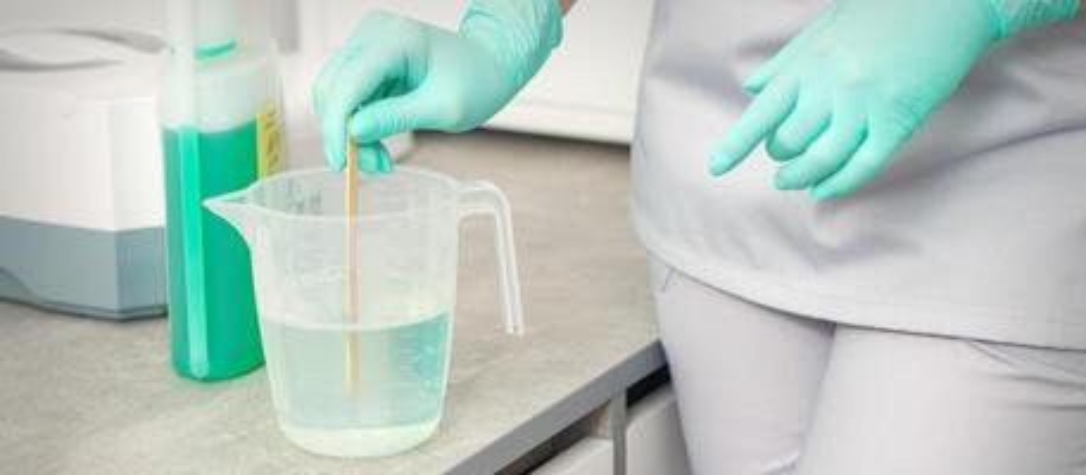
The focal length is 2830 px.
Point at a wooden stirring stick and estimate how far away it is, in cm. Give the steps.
Location: (352, 264)
Edge pixels: (348, 122), (352, 393)
Apparent size = √((352 - 348)² + (393 - 122)²) = 271 px
Physical size ≈ 15.5 cm
Distance from the camera = focal length · physical size / apparent size = 2830 · 15.5 / 271 = 161.9 cm
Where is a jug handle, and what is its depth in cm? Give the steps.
Location: (502, 243)
Edge pixels: (478, 181), (521, 333)
Apparent size = √((521 - 478)² + (333 - 181)²) = 158 px
Physical size ≈ 9.3 cm
Distance from the camera = focal length · physical size / apparent size = 2830 · 9.3 / 158 = 166.6 cm
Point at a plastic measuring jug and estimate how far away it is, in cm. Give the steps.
Location: (390, 309)
Edge pixels: (350, 454), (371, 176)
Apparent size = √((371 - 350)² + (454 - 176)²) = 279 px
Physical size ≈ 16.1 cm
Distance from the camera = focal length · physical size / apparent size = 2830 · 16.1 / 279 = 163.3 cm
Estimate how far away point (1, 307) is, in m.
1.910
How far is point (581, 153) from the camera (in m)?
2.292
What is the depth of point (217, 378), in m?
1.765
